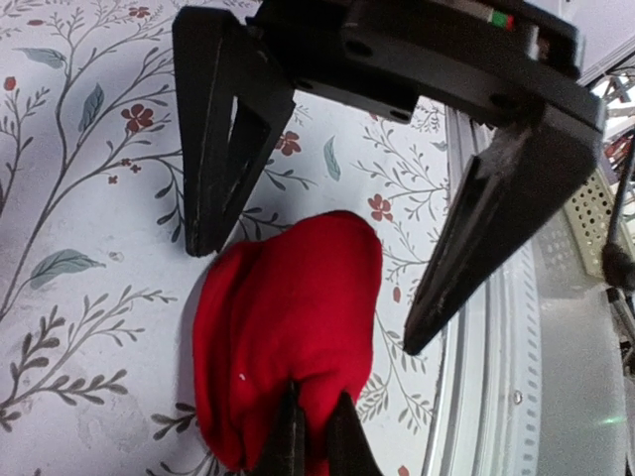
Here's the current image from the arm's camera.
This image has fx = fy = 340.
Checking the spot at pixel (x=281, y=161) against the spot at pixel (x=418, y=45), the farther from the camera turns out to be the spot at pixel (x=281, y=161).
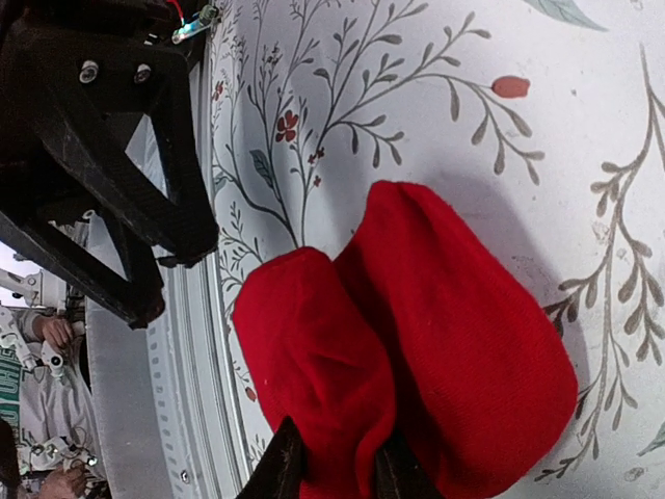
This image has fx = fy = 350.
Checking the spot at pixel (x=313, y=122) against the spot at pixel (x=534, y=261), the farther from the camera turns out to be the spot at pixel (x=313, y=122).
